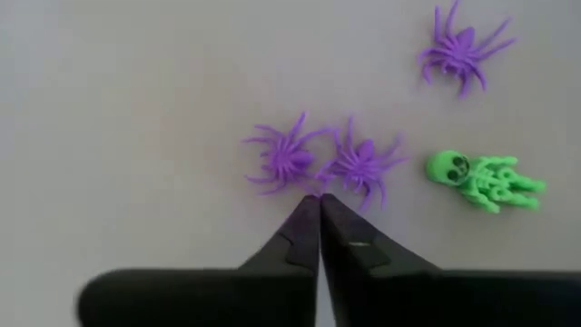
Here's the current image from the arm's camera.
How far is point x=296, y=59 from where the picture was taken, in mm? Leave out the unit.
111
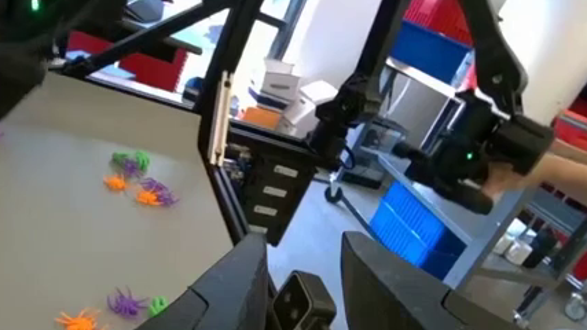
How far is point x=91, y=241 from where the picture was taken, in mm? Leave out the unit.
374
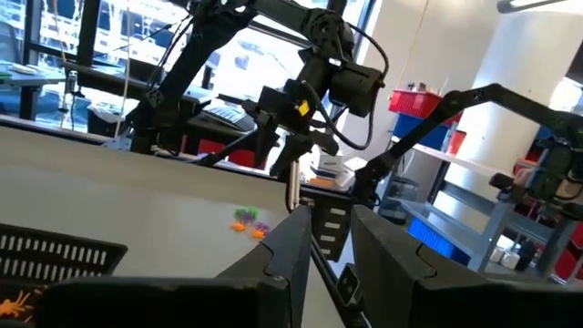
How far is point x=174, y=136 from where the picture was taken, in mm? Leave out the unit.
1067
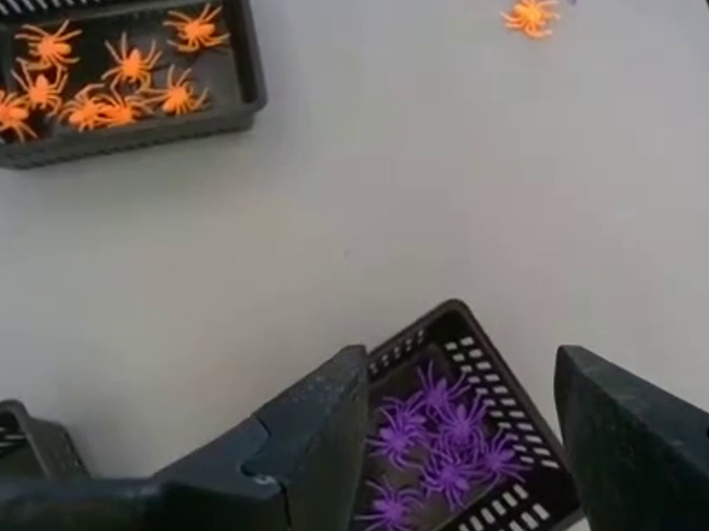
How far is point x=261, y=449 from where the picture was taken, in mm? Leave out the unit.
67
